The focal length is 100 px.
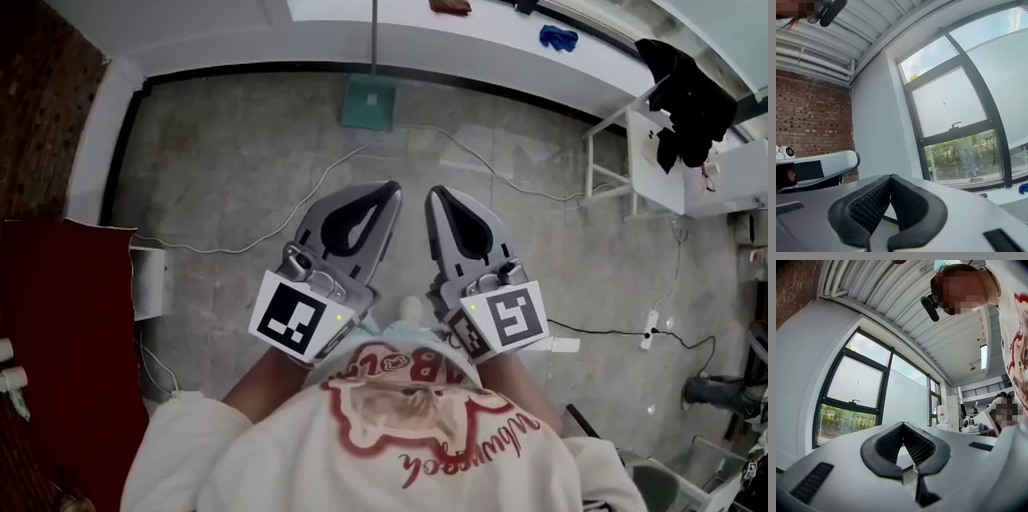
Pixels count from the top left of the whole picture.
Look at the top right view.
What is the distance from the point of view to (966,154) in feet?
3.35

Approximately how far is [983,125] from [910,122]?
86.5 cm

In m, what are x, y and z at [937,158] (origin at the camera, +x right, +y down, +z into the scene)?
(0.462, 0.414, 1.228)

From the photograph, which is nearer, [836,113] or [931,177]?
[931,177]

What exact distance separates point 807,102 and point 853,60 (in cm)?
127.7

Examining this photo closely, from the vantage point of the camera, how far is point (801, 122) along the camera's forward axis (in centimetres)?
106.4

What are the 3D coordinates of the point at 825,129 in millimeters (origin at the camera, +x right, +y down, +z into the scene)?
(-1274, 57, 1359)

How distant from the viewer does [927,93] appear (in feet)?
4.37

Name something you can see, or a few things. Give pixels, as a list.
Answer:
- window [971,123]

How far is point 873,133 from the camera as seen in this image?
1.42m

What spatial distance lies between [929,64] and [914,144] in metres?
1.21

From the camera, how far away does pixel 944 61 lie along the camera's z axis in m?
1.21

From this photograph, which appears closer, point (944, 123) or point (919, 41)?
point (944, 123)

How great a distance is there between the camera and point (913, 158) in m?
1.11

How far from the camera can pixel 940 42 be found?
1.24 metres

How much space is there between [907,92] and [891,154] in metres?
0.93

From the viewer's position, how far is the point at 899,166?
1.10 meters

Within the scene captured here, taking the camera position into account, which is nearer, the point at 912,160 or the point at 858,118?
the point at 912,160
